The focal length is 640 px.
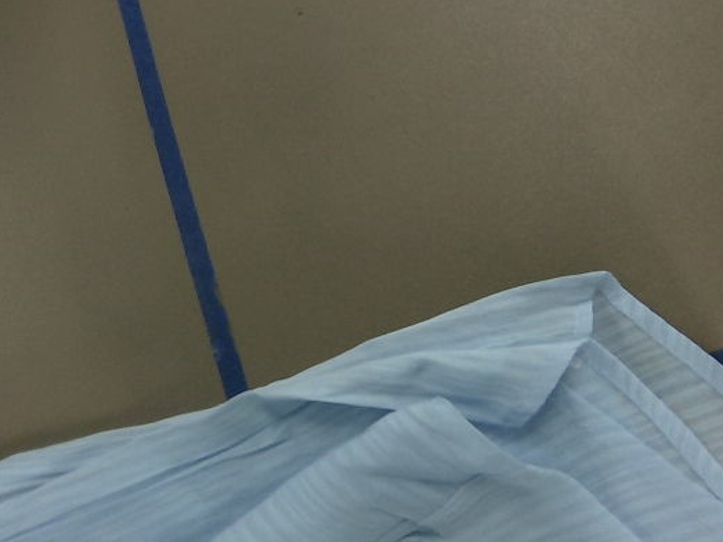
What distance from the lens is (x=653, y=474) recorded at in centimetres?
20.7

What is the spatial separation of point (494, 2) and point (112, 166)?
173 mm

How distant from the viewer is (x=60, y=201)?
0.923ft

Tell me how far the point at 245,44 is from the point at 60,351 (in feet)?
0.495

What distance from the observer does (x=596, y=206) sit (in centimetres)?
22.5

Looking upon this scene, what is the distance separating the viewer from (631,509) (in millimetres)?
207

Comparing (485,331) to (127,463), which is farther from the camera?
(127,463)

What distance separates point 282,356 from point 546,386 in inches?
3.84

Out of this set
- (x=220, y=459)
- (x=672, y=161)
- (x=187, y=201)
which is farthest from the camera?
(x=187, y=201)

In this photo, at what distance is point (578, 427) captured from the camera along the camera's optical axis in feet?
0.705

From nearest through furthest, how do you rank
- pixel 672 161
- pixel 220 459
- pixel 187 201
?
pixel 672 161 < pixel 220 459 < pixel 187 201

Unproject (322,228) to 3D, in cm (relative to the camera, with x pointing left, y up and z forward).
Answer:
(1.5, 1.7, 25.0)

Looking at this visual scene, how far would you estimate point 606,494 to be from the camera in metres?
0.210

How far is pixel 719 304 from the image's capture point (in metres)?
0.210

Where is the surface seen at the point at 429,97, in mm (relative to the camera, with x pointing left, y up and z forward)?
(-26, 68, 246)

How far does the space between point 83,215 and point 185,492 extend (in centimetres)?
12.5

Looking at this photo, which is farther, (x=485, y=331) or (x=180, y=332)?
(x=180, y=332)

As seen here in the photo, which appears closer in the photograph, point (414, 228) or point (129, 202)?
point (414, 228)

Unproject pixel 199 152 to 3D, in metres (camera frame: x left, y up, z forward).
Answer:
(0.068, 0.050, 0.267)

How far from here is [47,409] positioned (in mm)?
269

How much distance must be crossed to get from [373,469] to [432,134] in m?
0.125

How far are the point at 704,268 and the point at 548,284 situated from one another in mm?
51

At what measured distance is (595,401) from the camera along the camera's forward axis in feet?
0.704
